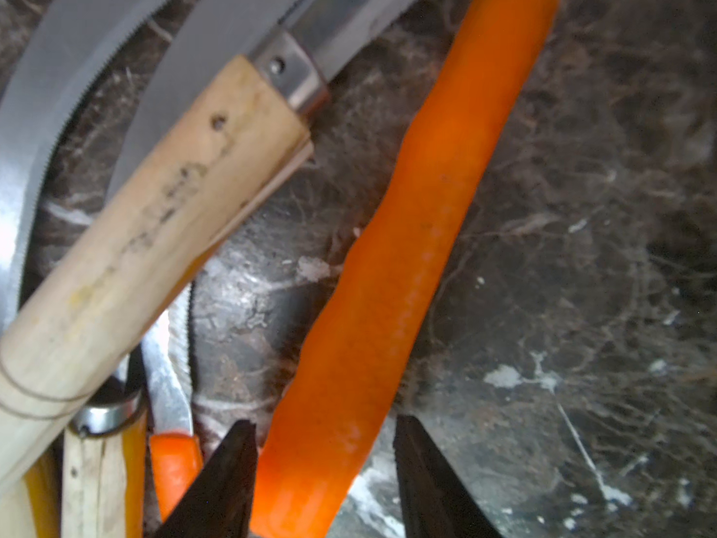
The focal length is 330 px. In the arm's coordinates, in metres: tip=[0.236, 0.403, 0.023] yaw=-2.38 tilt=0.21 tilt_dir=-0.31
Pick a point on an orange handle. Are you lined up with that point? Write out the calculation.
Orange handle: pixel (296, 493)
Where the gripper would land: (328, 436)
Gap right in the picture ≈ -0.006 m
Gap up in the picture ≈ 0.001 m
Picture right, in the arm's axes = (cos(yaw), sin(yaw)) = (cos(-2.38), sin(-2.38)) = (-0.724, -0.690)
Picture up, in the arm's axes = (-sin(yaw), cos(yaw)) = (0.690, -0.724)
Move = gap right * picture right + gap up * picture up = -0.006 * (-0.724, -0.690) + 0.001 * (0.690, -0.724) = (0.005, 0.003) m
New position = tip + move = (0.236, 0.403) + (0.005, 0.003) = (0.241, 0.406) m
Length of the move = sqrt(0.005^2 + 0.003^2) = 0.006 m
Lined up (within 0.02 m)? 0.006 < 0.02, so yes
